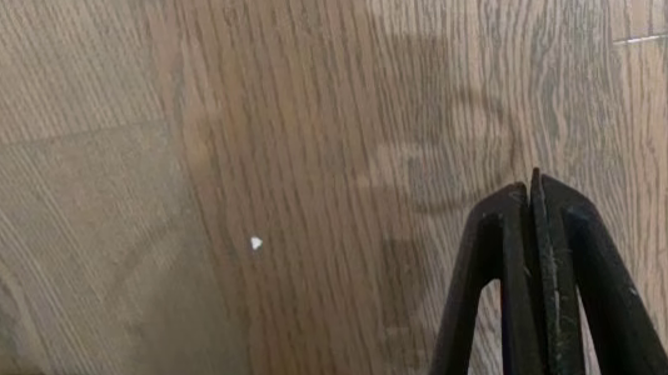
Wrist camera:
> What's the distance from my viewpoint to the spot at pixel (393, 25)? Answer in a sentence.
The distance between the camera and the spot at pixel (393, 25) comes out to 43.5 cm.
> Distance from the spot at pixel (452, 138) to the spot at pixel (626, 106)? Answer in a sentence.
Measured point to point, the spot at pixel (626, 106) and the spot at pixel (452, 138) are 9.7 cm apart.
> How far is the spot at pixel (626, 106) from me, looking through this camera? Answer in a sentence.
The camera depth at the spot at pixel (626, 106) is 42.5 cm.
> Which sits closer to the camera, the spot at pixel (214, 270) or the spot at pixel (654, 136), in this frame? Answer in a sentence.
Comparing how far the spot at pixel (214, 270) and the spot at pixel (654, 136) are from the camera, the nearer is the spot at pixel (654, 136).
